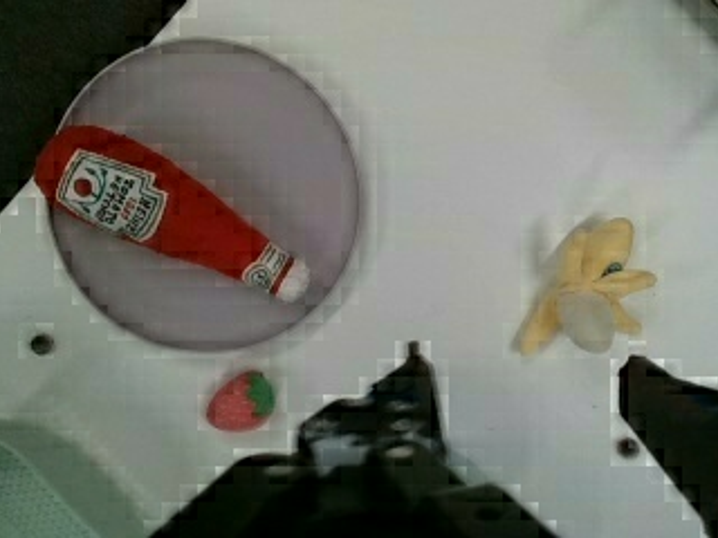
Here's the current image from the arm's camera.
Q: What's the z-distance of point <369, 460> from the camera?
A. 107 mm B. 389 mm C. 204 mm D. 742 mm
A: A. 107 mm
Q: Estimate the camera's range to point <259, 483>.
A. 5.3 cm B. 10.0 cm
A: B. 10.0 cm
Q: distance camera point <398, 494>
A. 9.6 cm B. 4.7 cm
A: A. 9.6 cm
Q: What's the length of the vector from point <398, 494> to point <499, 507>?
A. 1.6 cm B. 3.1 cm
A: A. 1.6 cm
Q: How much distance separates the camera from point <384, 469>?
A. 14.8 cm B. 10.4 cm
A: B. 10.4 cm
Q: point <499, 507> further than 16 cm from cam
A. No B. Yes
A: A. No
